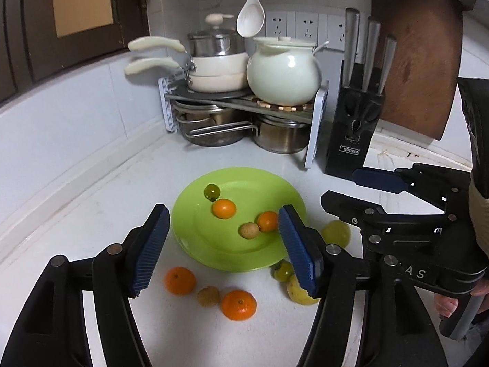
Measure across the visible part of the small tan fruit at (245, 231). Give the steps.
Physical span: about 3.1 cm
Edges: (238, 234), (258, 227)
Span in the image = sqrt((258 - 238)^2 + (234 - 227)^2) = 21 px
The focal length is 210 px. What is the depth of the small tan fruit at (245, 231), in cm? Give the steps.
Distance = focal length * physical span / span in the image = 210 * 3.1 / 21 = 31.0 cm
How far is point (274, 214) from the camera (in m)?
0.31
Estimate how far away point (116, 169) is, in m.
0.47
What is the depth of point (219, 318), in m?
0.21
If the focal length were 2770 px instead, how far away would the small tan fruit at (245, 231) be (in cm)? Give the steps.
Distance = focal length * physical span / span in the image = 2770 * 3.1 / 21 = 408.9 cm
